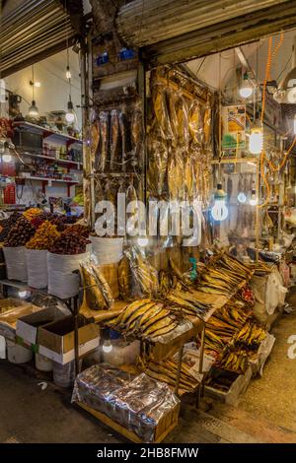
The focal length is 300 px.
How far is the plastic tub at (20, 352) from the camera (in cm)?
367.0
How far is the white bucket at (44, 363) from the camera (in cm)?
344.5
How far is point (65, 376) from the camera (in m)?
3.162
